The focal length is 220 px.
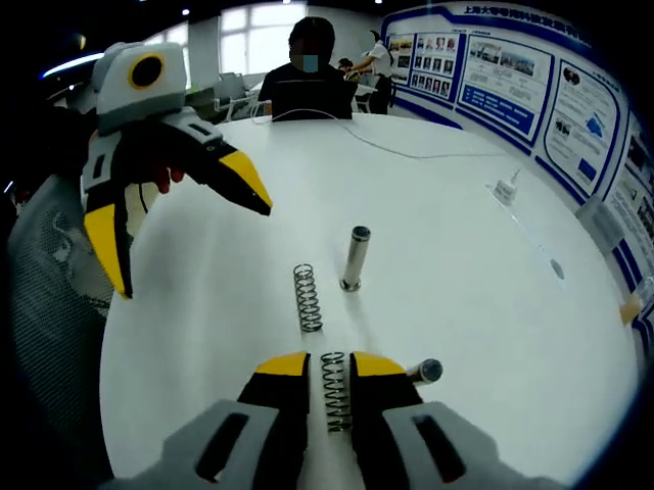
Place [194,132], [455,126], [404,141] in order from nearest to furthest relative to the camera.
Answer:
[194,132], [404,141], [455,126]

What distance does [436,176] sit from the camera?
1.055 feet

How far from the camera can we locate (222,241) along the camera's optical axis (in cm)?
19.4

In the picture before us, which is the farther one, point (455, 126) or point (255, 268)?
point (455, 126)

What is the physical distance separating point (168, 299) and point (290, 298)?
0.11m

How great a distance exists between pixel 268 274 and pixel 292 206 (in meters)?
0.09

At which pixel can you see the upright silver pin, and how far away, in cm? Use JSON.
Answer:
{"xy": [355, 258], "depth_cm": 14.0}

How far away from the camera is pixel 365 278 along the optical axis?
17.6 cm

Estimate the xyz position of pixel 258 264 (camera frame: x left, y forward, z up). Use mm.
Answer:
(63, 179, -11)

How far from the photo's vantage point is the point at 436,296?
16.6cm

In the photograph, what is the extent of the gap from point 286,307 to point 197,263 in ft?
0.32

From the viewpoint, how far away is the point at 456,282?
0.18 m

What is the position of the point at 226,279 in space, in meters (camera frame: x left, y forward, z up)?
(0.089, 0.166, -0.023)

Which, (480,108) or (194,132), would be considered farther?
(480,108)

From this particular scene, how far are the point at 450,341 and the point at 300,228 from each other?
6.72 inches

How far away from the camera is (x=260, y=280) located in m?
0.17

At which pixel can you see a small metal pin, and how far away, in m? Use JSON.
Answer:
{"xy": [424, 371], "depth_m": 0.075}

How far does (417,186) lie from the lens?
287mm

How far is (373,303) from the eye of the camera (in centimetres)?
16.0
